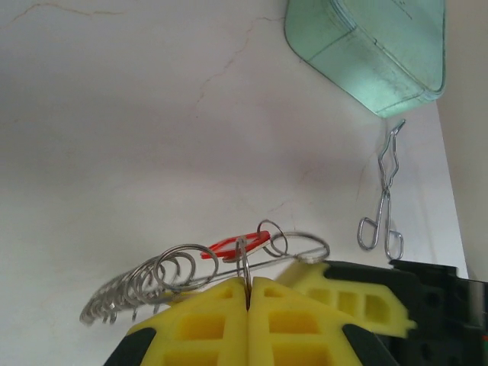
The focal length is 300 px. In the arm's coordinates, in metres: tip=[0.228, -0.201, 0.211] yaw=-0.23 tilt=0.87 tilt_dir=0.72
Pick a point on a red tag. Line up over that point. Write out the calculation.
Red tag: pixel (256, 238)
Spot straight below the gripper: (118, 266)
Offset right in the image ≈ 0.139 m
Offset up in the image ≈ 0.025 m
Image right, in the arm's axes = (cos(yaw), sin(yaw)) = (cos(-0.23), sin(-0.23)) = (0.974, -0.228)
Image up, in the arm's axes = (-sin(yaw), cos(yaw)) = (0.228, 0.974)
Move = offset right · image right + offset up · image up = 0.139 · (0.974, -0.228) + 0.025 · (0.228, 0.974) = (0.141, -0.007) m
Goal = tip + move = (0.228, -0.201) + (0.141, -0.007) = (0.369, -0.208) m
Length of the move = √(0.141² + (-0.007)²) = 0.141 m
Already lined up (within 0.02 m)? 0.141 ≥ 0.02, so no
